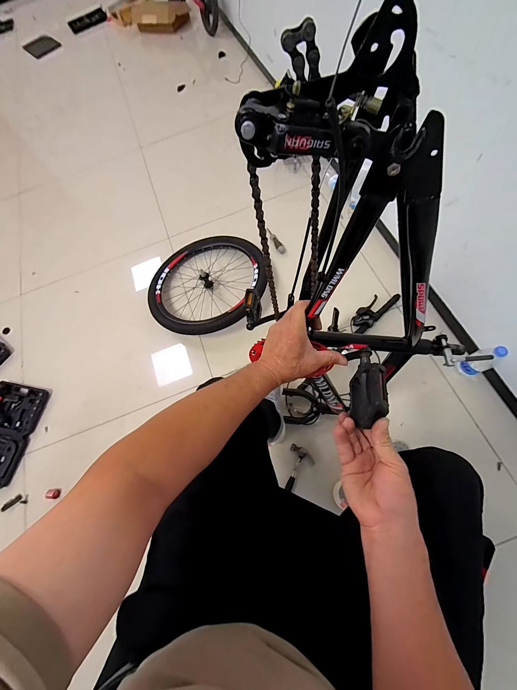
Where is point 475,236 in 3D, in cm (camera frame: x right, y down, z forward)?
(65.5, -32.8, 82.4)

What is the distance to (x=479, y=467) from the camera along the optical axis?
34.23 inches

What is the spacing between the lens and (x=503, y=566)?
2.637 feet

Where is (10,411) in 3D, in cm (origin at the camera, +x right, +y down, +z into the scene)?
(-99.2, 26.4, 109.0)

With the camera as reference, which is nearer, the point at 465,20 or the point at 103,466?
the point at 103,466

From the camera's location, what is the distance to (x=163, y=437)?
28.8cm

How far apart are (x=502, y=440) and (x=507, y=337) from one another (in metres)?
0.338

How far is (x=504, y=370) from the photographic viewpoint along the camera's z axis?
2.916 feet

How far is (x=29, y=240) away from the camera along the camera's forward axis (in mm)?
1488

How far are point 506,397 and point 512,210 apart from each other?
0.572 metres

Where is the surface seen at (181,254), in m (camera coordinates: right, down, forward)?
(-0.366, -0.429, 1.298)

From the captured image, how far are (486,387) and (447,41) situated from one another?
988mm

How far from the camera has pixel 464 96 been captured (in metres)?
0.698

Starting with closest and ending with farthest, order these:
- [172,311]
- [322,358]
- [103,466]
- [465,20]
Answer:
[103,466] < [322,358] < [465,20] < [172,311]

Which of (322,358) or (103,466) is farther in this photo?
(322,358)

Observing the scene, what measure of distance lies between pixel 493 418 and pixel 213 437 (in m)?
1.038

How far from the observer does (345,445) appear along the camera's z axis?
1.225 ft

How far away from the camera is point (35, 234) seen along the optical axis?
152.5cm

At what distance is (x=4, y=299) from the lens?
135.2 cm

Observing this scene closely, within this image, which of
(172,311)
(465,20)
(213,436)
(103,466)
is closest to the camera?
(103,466)

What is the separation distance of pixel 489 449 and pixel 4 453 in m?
1.709

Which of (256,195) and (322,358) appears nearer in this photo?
(256,195)

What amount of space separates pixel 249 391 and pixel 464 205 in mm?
900
